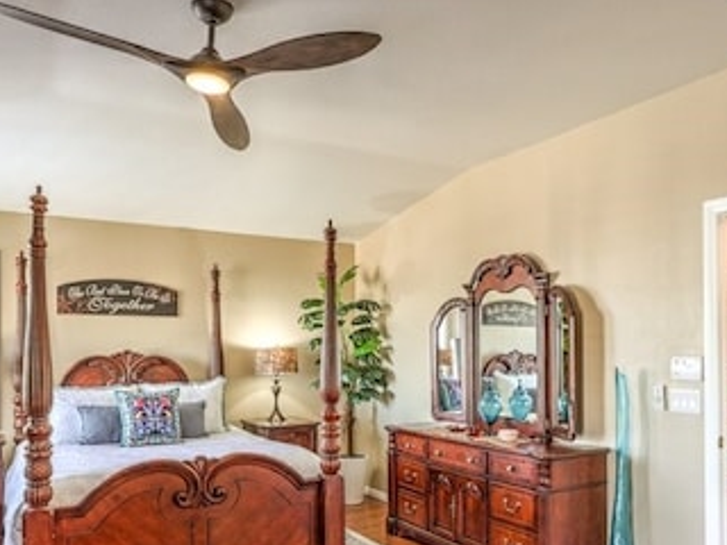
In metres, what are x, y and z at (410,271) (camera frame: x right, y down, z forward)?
(0.42, 0.01, 5.99)

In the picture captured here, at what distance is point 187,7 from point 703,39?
7.28 ft

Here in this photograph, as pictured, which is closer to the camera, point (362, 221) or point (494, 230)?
point (494, 230)

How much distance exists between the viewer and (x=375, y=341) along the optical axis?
6.19 m

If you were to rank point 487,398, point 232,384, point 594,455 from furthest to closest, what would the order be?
point 232,384, point 487,398, point 594,455

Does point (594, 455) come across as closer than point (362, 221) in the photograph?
Yes

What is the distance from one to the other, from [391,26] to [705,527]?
2.87 metres

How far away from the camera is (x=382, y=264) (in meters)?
6.44

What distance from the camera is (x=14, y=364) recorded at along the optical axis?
5326 millimetres

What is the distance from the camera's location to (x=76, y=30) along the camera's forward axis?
7.78 ft

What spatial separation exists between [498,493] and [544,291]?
1.27 meters

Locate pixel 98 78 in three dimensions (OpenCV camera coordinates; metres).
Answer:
(-1.29, -0.93, 3.56)

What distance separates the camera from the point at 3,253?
542cm

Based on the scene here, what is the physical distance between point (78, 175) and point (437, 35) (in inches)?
116

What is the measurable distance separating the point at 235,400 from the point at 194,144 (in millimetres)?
2533

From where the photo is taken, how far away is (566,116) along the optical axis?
4.11 metres

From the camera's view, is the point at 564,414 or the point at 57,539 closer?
the point at 57,539

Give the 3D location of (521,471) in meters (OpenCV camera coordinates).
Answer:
(0.93, 1.17, 3.84)

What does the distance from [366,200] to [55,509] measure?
349 centimetres

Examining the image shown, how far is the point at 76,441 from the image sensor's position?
4.88 metres

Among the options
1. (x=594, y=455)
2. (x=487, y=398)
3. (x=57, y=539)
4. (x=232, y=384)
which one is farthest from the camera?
(x=232, y=384)

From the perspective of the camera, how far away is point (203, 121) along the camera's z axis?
4.22m

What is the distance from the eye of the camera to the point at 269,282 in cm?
645
